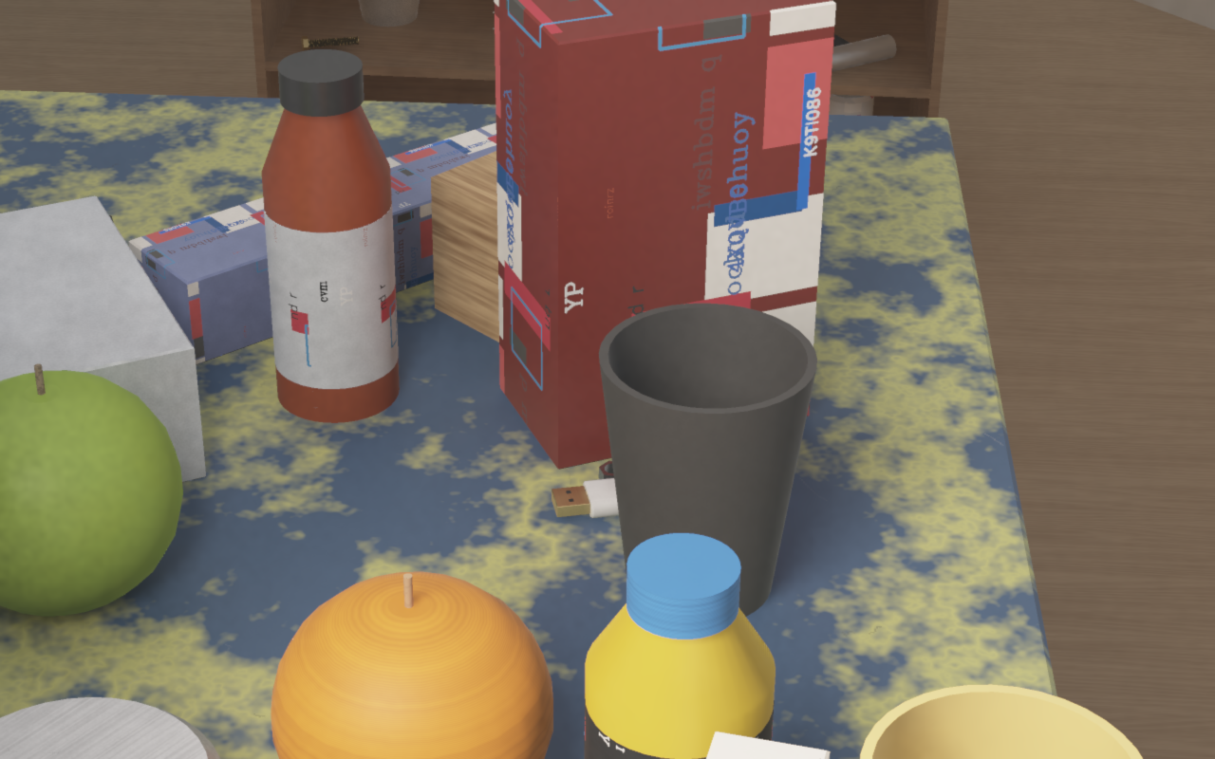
is the cup at (703, 449) further away than 100 cm from cam
Write 1 for yes and 0 for no.

0

Can you tell how far the plug at (587, 499) is from the camera?

82.3 cm

Between the bottle at (677, 657) and pixel (567, 159), what's closest to the camera?

The bottle at (677, 657)

Tell me the depth offset from pixel (681, 283) to pixel (1071, 223).

189.4 cm

